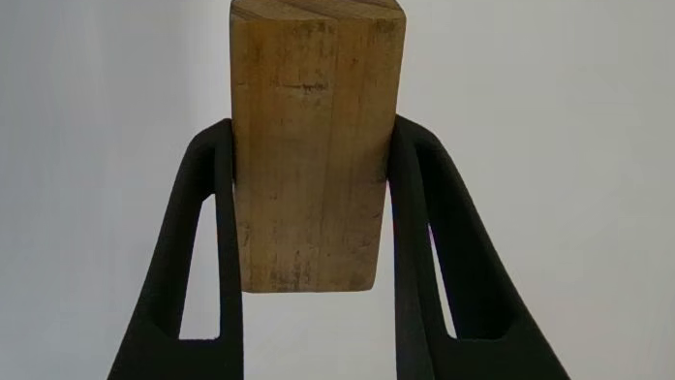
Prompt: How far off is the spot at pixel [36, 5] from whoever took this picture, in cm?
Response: 27.3

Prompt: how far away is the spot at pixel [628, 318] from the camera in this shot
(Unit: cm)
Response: 49.4

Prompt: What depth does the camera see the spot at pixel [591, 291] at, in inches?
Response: 18.5

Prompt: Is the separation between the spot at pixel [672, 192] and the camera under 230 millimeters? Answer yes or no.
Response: no

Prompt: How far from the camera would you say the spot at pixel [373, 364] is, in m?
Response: 0.431

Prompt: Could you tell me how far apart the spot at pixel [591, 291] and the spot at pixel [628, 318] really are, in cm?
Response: 4.8

